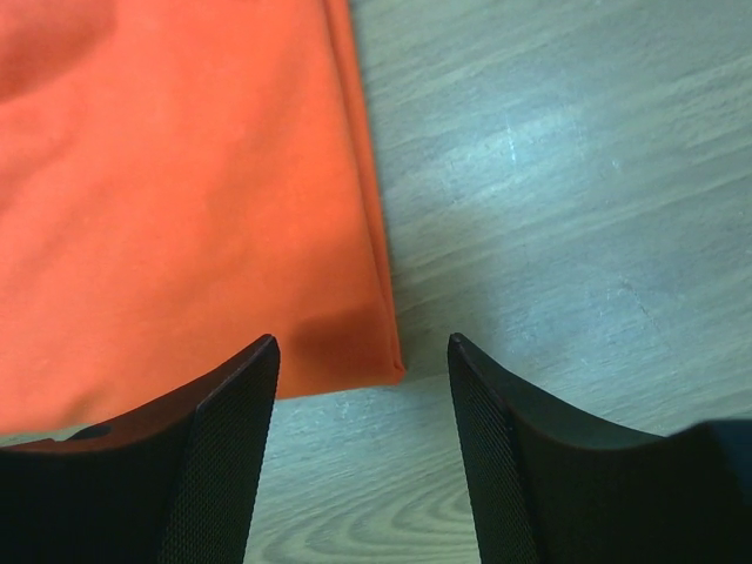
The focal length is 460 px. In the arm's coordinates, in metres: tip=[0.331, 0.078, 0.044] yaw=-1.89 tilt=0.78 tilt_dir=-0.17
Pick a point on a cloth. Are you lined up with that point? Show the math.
Cloth: at (192, 210)
Where the gripper would land if lowered vertically: (370, 332)
Offset right in the picture ≈ -0.064 m
Offset up in the picture ≈ 0.045 m
Picture right, in the arm's axes = (cos(yaw), sin(yaw)) = (cos(-1.89), sin(-1.89)) = (-0.314, -0.949)
Picture up, in the arm's axes = (-sin(yaw), cos(yaw)) = (0.949, -0.314)
Move = offset right × picture right + offset up × picture up = -0.064 × (-0.314, -0.949) + 0.045 × (0.949, -0.314) = (0.063, 0.047) m
Goal = tip + move = (0.331, 0.078) + (0.063, 0.047) = (0.394, 0.125) m
Distance to move = √(0.063² + 0.047²) = 0.079 m
Lined up (within 0.02 m)? 0.079 ≥ 0.02, so no
